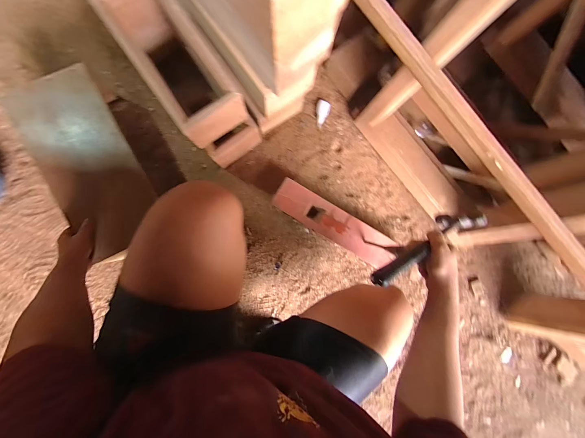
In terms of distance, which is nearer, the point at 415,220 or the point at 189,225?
the point at 189,225

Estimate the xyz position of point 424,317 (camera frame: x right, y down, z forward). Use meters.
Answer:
(0.242, 0.179, 0.465)

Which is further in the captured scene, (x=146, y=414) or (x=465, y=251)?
(x=465, y=251)

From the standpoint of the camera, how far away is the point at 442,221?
58.5 cm

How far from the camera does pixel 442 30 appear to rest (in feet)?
1.56

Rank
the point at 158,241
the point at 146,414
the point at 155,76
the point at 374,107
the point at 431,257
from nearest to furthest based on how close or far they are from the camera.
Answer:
the point at 146,414 → the point at 158,241 → the point at 431,257 → the point at 155,76 → the point at 374,107

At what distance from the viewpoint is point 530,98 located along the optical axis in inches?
28.21

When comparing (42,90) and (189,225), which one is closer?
(189,225)

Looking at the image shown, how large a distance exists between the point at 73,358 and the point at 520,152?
1223 mm

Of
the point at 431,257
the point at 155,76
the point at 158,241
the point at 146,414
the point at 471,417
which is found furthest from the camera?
the point at 471,417

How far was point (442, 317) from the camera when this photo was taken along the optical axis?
44.3 centimetres

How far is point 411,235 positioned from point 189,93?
0.83 m

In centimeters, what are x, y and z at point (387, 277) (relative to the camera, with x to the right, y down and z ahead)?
(15.6, 9.7, 41.8)

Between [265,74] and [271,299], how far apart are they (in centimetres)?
61.8

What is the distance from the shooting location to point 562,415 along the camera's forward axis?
756 millimetres

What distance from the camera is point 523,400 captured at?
76.7cm

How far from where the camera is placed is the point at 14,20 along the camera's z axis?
72.8 centimetres

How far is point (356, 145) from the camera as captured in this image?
81.8 centimetres

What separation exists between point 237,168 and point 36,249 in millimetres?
633

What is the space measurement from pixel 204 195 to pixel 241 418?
26.3 centimetres

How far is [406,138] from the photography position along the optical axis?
802 millimetres

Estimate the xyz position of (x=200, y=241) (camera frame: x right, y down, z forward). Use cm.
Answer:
(-12.8, 3.1, 35.4)

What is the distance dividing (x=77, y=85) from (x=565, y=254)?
111.4 centimetres
